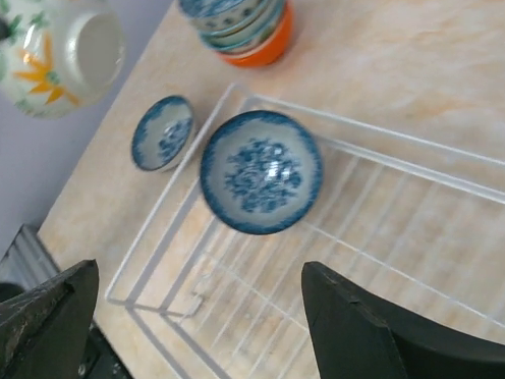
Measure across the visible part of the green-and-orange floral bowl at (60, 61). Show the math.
Physical size ≈ 8.2 cm
Edges: (8, 37), (123, 42)
Size in the image = sqrt((123 - 8)^2 + (42 - 37)^2) = 115 px
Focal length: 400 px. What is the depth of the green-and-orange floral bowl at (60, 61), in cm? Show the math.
Depth = focal length * physical size / size in the image = 400 * 8.2 / 115 = 28.5 cm
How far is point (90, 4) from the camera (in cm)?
28.2
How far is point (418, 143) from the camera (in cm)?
39.5
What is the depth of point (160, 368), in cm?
50.2
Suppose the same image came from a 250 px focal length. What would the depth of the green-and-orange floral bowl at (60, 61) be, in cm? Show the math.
Depth = focal length * physical size / size in the image = 250 * 8.2 / 115 = 17.8 cm
